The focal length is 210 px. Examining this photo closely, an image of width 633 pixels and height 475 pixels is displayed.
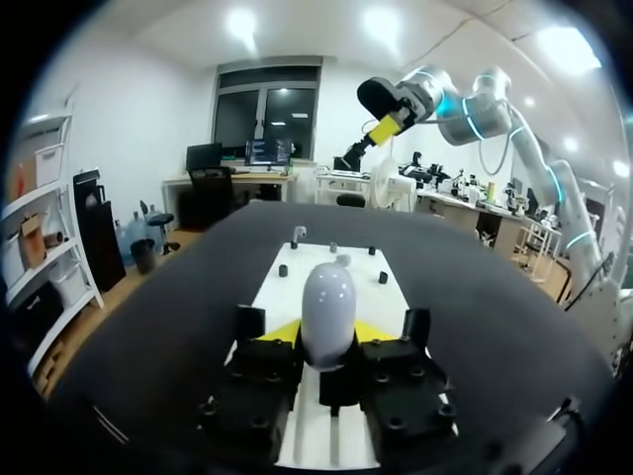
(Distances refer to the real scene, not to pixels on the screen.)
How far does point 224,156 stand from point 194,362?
3252mm

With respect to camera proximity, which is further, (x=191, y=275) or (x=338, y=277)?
(x=191, y=275)

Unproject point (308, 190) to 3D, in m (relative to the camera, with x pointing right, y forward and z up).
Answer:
(-0.233, 2.679, 0.678)

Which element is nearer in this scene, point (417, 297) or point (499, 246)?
point (417, 297)

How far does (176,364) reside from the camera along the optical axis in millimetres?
111

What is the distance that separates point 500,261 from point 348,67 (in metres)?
3.045

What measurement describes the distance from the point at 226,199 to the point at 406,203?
1.826m

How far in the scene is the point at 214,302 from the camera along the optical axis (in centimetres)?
19.2

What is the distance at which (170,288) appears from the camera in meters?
0.198

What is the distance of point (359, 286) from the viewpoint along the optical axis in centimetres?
23.2

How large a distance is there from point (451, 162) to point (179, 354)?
3358mm

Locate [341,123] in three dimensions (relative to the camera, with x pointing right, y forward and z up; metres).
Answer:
(0.212, 2.457, 1.587)

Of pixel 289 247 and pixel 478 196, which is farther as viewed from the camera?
pixel 478 196

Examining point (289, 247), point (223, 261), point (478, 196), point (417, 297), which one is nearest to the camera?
point (417, 297)

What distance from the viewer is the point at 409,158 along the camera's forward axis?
8.474 feet

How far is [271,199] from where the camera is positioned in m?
2.220

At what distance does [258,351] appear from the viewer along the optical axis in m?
0.075

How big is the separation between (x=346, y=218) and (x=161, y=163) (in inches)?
105.20

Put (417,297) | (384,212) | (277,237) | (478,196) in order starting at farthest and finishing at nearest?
1. (478,196)
2. (384,212)
3. (277,237)
4. (417,297)

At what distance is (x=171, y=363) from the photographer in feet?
0.360

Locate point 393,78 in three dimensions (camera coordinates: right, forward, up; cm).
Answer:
(94.9, 215.3, 230.3)

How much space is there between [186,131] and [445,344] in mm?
3318

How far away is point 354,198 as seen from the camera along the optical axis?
2032mm
